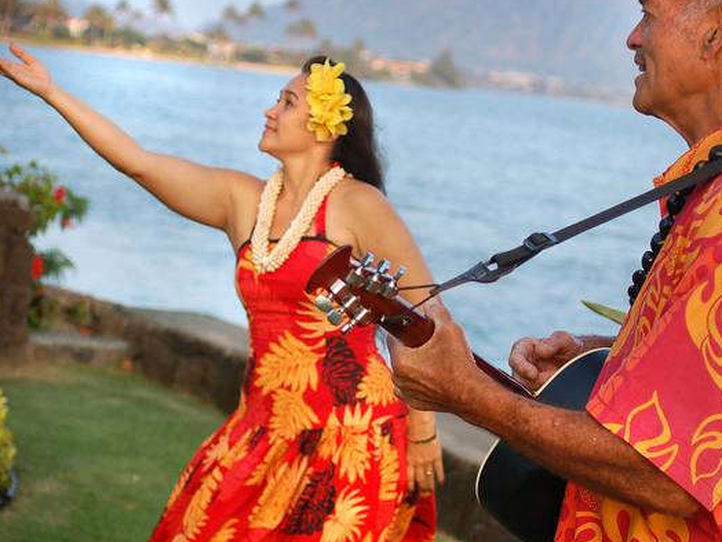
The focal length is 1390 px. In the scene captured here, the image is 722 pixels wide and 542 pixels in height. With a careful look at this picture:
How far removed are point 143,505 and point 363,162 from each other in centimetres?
221

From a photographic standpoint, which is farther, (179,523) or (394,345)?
(179,523)

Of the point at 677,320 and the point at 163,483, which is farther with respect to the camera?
the point at 163,483

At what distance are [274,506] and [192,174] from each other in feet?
3.62

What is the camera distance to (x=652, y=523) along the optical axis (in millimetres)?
1977

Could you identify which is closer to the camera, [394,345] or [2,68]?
[394,345]

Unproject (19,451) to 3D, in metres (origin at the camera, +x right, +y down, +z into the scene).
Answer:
(-1.59, 0.84, 6.53)

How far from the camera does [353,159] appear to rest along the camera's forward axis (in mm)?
4685

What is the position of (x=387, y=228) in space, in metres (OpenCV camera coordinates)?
(0.09, -0.14, 4.42)

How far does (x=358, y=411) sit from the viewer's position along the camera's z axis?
4352mm

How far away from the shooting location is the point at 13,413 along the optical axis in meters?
7.14

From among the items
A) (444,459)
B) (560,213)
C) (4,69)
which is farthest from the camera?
(560,213)

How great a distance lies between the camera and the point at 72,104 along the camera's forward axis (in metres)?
4.16

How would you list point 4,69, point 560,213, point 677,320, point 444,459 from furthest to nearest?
point 560,213, point 444,459, point 4,69, point 677,320

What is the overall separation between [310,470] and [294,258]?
0.66 metres

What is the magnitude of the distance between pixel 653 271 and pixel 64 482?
15.2ft

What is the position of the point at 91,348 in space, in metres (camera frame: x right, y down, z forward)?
(-1.63, 0.47, 8.46)

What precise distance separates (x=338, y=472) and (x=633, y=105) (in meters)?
2.37

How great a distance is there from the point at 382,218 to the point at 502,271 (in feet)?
7.77

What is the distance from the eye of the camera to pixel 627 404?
6.06 feet

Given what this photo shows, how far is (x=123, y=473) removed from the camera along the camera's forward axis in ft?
21.3

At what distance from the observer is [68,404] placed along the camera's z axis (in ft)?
24.7

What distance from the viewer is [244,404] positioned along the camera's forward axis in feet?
14.6
